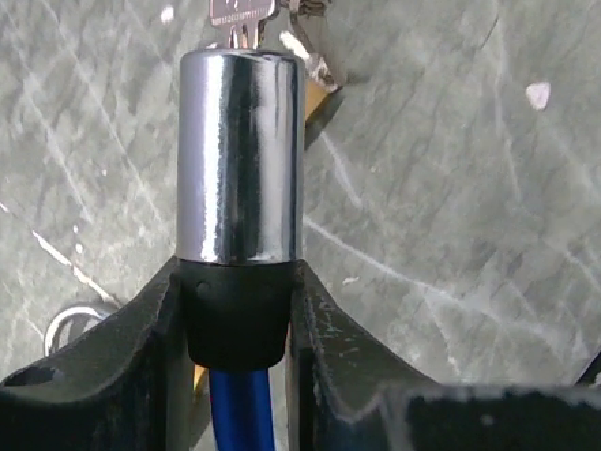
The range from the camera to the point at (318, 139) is 24.4cm.
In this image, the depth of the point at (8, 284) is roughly 26.7cm.
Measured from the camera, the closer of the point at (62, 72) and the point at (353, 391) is the point at (353, 391).
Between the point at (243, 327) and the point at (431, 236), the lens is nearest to the point at (243, 327).
